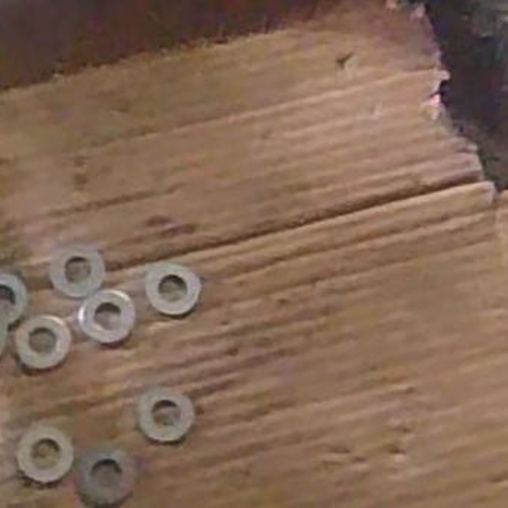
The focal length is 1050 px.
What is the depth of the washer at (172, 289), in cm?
48.3
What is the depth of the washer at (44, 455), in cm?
46.4
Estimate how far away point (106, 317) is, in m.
0.477
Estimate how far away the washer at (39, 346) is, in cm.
48.5
